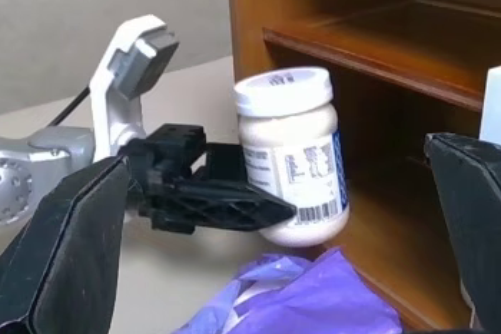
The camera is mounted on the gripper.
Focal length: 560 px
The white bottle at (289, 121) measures 54 millimeters across.
